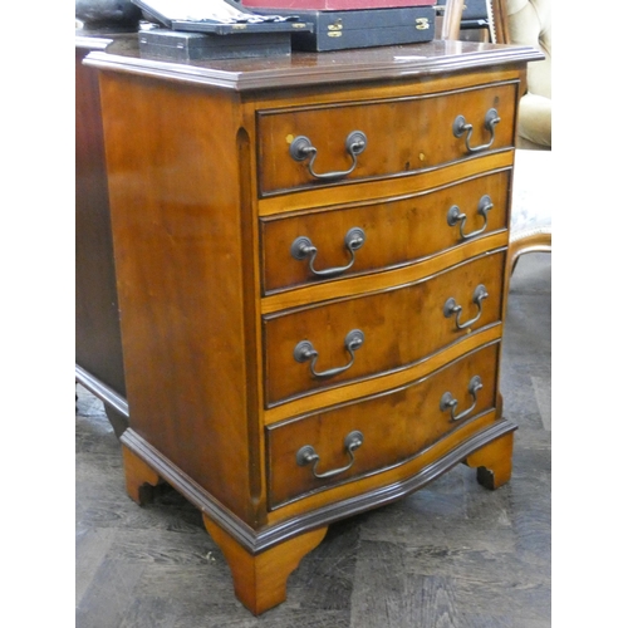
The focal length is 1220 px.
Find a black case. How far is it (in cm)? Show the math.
Position in the image: (363, 28)
Endpoints: (259, 11), (433, 24)
Size in the image = √((433 - 259)² + (24 - 11)²) = 174 px
Physical size ≈ 24.1 cm
Depth = focal length × physical size / size in the image = 1220 × 24.1 / 174 = 169.0 cm
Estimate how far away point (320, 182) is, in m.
1.521
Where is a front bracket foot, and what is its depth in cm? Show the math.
Position in the image: (263, 565)
Endpoints: (230, 568), (322, 539)
Size in the image = √((322 - 230)² + (568 - 539)²) = 96 px
Physical size ≈ 13.1 cm
Depth = focal length × physical size / size in the image = 1220 × 13.1 / 96 = 166.5 cm
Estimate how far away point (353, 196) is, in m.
1.555
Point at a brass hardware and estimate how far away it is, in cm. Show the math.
Position in the image: (312, 151)
Endpoints: (290, 156), (366, 147)
Size in the image = √((366 - 290)² + (156 - 147)²) = 77 px
Physical size ≈ 9.2 cm
Depth = focal length × physical size / size in the image = 1220 × 9.2 / 77 = 145.8 cm
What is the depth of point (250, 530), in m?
1.628
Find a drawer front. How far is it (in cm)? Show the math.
Position in the image: (381, 136)
Endpoints: (258, 156), (514, 116)
Size in the image = √((514 - 258)² + (156 - 116)²) = 259 px
Physical size ≈ 32.9 cm
Depth = focal length × physical size / size in the image = 1220 × 32.9 / 259 = 155.0 cm
